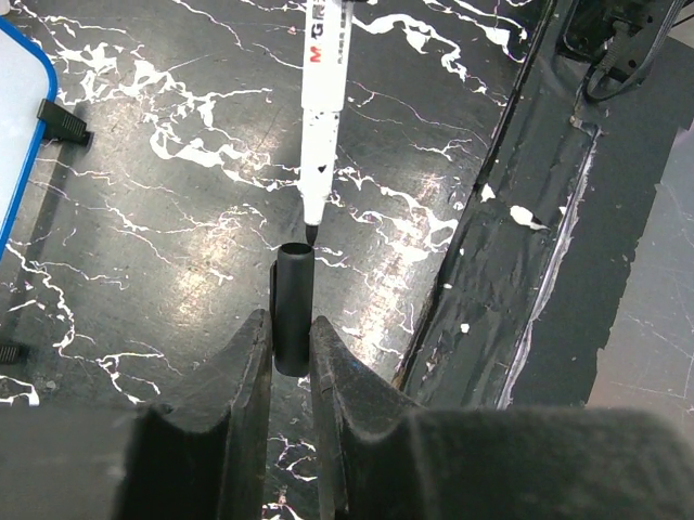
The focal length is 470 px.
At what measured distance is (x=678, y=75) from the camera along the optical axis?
0.380 meters

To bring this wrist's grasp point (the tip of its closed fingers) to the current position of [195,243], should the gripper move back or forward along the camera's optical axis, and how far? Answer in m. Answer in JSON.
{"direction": "forward", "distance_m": 0.153}

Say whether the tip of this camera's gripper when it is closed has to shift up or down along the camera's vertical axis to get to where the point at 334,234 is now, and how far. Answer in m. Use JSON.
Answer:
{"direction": "up", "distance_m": 0.036}

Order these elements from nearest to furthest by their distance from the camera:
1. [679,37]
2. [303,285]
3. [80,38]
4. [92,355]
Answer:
[303,285]
[92,355]
[80,38]
[679,37]

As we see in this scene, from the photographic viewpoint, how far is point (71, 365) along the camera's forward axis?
27.6 centimetres

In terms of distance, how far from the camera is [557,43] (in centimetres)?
36.9

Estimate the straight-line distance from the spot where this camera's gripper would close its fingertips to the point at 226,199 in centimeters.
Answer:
18.2

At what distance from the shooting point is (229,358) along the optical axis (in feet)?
0.321

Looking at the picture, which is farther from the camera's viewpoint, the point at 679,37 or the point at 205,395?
the point at 679,37

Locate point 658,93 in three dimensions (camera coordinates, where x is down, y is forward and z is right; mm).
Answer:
(-125, 375, 232)

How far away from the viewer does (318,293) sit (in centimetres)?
31.0

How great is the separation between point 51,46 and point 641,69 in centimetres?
42.2

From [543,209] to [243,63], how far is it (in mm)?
236

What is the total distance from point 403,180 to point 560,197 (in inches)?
4.50

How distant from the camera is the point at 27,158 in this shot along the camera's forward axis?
0.874ft

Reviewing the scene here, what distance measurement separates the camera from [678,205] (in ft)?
1.196

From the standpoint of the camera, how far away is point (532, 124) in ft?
1.170

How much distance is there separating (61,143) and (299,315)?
257mm

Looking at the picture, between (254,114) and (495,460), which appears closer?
(495,460)

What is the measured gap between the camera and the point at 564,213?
34.9 cm

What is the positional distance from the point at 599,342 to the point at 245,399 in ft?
1.065

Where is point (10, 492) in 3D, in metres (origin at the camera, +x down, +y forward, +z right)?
(0.015, 0.027, -0.021)

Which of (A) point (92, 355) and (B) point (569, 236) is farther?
(B) point (569, 236)

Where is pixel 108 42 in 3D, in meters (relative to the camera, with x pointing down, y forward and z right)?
(-0.152, 0.309, -0.166)

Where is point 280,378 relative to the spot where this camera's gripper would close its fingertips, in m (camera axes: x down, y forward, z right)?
(0.057, 0.150, -0.025)

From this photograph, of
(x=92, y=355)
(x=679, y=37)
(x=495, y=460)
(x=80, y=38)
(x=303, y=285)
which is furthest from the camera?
(x=679, y=37)
